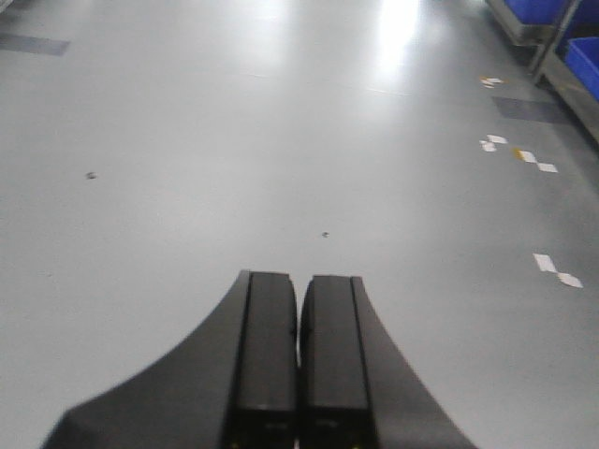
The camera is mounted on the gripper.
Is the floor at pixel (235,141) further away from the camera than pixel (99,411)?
yes

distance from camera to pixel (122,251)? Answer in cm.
125.2cm

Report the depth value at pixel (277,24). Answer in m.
2.405m

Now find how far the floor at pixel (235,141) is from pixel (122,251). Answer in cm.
60.0cm

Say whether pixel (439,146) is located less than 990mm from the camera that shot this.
no

